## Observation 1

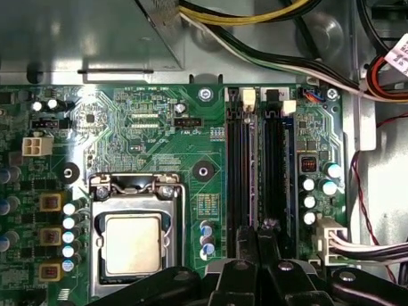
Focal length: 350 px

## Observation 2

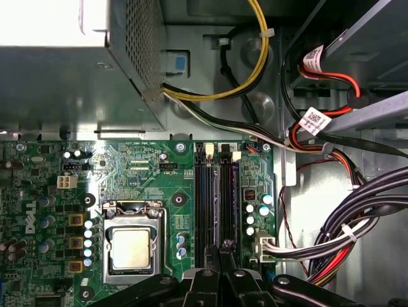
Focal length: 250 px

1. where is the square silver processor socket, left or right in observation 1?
left
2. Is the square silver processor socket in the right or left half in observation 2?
left
